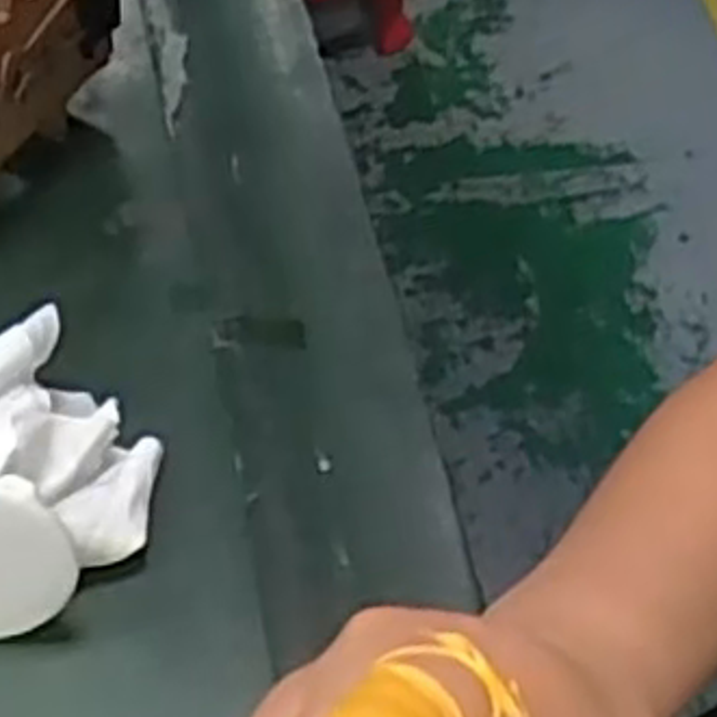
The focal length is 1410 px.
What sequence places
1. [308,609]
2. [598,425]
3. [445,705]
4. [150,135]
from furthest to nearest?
[598,425]
[150,135]
[308,609]
[445,705]

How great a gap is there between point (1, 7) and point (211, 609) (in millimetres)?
180

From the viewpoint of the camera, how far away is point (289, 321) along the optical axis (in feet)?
1.448

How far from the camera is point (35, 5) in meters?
0.409

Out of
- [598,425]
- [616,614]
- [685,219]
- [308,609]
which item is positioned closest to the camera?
[616,614]

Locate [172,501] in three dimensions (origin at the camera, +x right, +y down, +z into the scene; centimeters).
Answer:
(-5.0, 3.8, 38.1)

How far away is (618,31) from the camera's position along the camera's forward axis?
1.790m

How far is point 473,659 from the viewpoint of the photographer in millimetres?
238

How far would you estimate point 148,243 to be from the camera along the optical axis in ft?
1.443

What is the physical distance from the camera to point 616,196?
63.31 inches

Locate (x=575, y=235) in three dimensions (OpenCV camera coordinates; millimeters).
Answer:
(237, -136, 1554)

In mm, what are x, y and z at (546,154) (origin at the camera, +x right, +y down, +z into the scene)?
(218, -237, 1639)

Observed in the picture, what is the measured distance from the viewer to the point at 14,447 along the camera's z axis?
341mm

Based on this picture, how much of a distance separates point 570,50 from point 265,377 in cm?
143.5

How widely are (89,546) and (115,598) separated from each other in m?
0.016

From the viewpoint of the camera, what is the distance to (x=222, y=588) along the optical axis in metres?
0.370

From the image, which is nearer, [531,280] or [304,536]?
[304,536]

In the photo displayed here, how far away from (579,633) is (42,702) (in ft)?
0.421

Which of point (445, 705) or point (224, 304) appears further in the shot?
point (224, 304)

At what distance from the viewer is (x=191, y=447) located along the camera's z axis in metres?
0.393

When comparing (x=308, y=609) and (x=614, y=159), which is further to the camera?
(x=614, y=159)

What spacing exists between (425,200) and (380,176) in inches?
2.25

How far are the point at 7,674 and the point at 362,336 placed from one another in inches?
6.07
